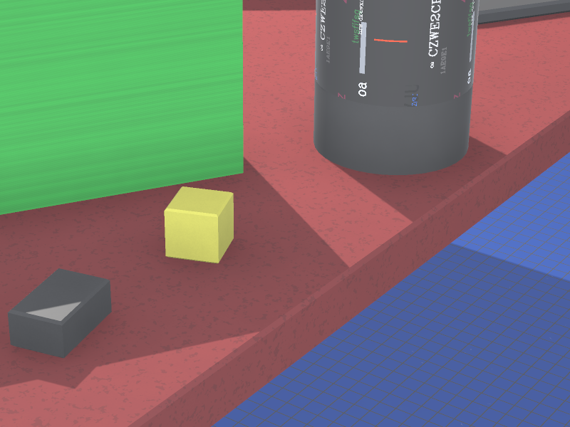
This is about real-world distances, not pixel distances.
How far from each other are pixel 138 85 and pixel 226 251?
3.98 inches

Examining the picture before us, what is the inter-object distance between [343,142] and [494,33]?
24.7 centimetres

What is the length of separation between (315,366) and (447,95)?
1.024 m

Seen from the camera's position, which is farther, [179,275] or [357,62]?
[357,62]

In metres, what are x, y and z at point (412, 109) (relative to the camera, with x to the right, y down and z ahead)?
(0.067, -0.055, 0.751)

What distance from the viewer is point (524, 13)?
997 millimetres

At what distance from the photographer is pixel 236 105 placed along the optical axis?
74.9 centimetres

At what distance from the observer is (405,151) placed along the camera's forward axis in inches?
29.98

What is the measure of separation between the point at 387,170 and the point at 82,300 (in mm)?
221

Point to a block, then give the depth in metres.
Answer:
(199,224), 0.669 metres

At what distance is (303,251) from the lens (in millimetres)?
689

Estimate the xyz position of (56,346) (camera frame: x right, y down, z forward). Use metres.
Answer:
(-0.097, 0.056, 0.599)

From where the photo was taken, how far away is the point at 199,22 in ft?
2.361

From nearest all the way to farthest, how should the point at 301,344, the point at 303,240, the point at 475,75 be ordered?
the point at 301,344 < the point at 303,240 < the point at 475,75

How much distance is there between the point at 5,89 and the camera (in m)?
0.693

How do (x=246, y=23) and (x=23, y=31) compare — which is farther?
(x=246, y=23)

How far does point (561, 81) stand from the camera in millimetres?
893

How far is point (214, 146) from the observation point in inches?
29.68
